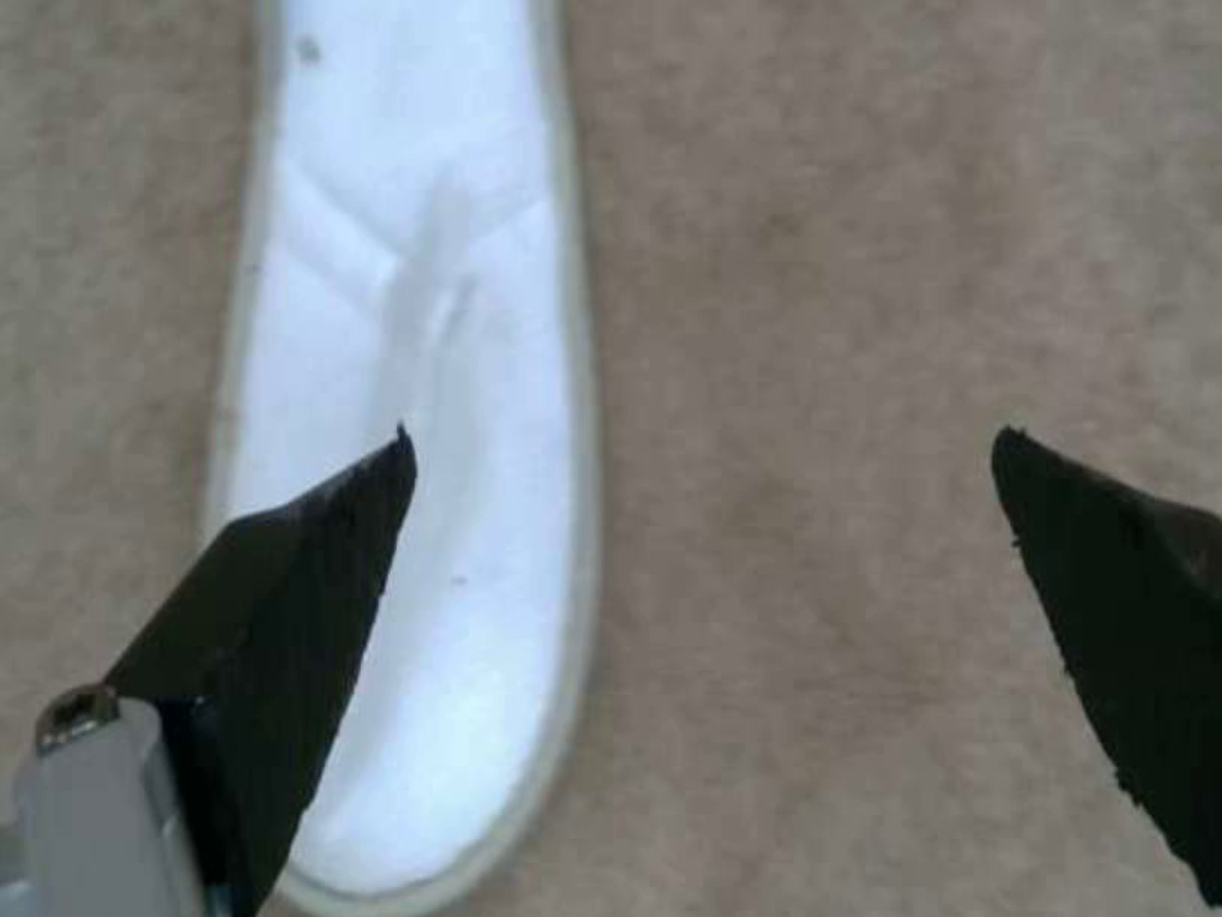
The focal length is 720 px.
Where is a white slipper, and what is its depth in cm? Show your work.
Position in the image: (411, 283)
Endpoints: (217, 425), (594, 425)
Size in pixels = 594 − 217 = 377 px
Physical size ≈ 11.0 cm
Distance from the camera = focal length × physical size ÷ size in pixels = 720 × 11.0 ÷ 377 = 21.0 cm
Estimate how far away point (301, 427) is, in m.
0.198
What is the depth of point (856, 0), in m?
0.247
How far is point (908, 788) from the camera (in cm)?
24.3
